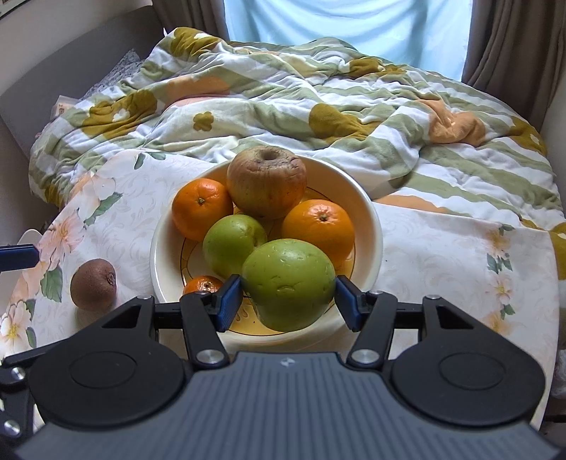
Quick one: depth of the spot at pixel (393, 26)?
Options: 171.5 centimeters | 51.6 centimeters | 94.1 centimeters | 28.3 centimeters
94.1 centimeters
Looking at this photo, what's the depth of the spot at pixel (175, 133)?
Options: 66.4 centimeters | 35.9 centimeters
66.4 centimeters
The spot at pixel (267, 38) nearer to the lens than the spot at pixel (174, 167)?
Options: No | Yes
No
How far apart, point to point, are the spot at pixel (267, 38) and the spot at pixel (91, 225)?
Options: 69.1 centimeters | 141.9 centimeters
141.9 centimeters
